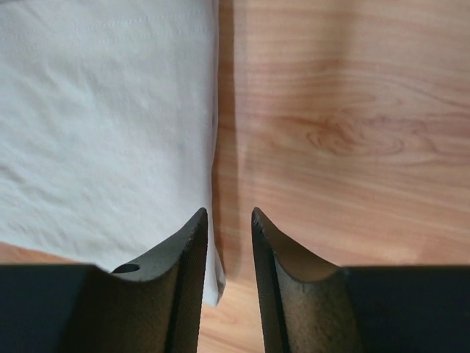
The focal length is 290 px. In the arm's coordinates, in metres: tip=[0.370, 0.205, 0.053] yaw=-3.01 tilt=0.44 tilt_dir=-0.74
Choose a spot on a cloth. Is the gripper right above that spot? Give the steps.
Cloth: pixel (108, 107)
Where the gripper would land: (245, 181)
Offset right in the picture: about -0.087 m
Offset up in the picture: about 0.041 m
Picture right, in the arm's axes = (cos(yaw), sin(yaw)) = (cos(-3.01), sin(-3.01)) = (-0.991, -0.131)
Picture up, in the arm's axes = (-sin(yaw), cos(yaw)) = (0.131, -0.991)
Move = offset right * picture right + offset up * picture up = -0.087 * (-0.991, -0.131) + 0.041 * (0.131, -0.991) = (0.092, -0.029) m
Target = tip + move = (0.370, 0.205) + (0.092, -0.029) = (0.462, 0.176) m
Distance to move = sqrt(0.092^2 + (-0.029)^2) = 0.096 m
Lined up (within 0.02 m)? 0.096 >= 0.02, so no
